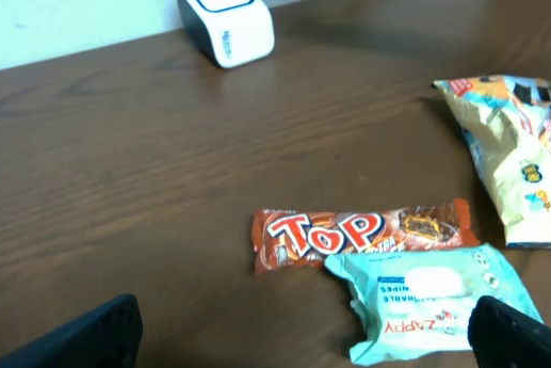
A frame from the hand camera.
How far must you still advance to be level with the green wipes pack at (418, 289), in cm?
9.2
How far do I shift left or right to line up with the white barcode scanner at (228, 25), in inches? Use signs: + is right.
-3.5
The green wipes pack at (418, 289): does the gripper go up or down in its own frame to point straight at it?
down
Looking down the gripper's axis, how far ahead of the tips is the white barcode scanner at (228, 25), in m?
0.387
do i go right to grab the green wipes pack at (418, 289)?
yes
